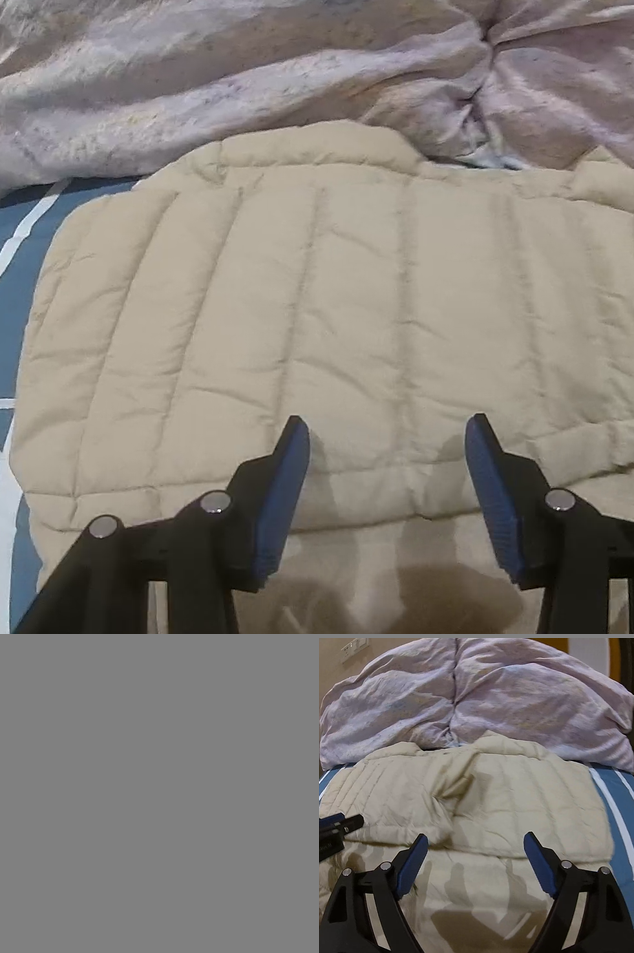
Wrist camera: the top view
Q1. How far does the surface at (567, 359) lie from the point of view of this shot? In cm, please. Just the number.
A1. 13.6

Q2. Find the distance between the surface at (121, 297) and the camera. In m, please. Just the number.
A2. 0.177

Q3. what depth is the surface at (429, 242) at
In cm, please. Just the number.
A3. 17.1

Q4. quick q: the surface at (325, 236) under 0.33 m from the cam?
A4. yes

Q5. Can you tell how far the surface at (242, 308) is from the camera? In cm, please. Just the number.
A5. 16.9

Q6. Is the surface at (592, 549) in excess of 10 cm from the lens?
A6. no

